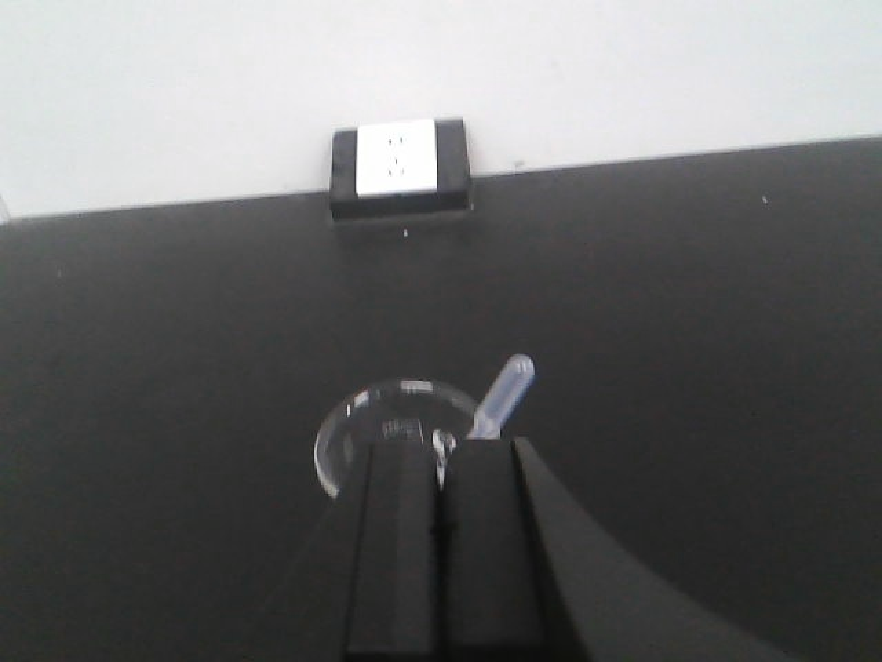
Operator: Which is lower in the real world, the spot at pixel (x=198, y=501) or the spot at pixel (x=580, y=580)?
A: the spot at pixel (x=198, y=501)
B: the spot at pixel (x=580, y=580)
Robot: A
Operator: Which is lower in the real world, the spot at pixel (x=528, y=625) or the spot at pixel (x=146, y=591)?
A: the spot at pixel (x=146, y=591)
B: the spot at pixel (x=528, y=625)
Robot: A
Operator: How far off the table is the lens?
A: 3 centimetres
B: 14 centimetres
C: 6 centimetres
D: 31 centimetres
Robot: D
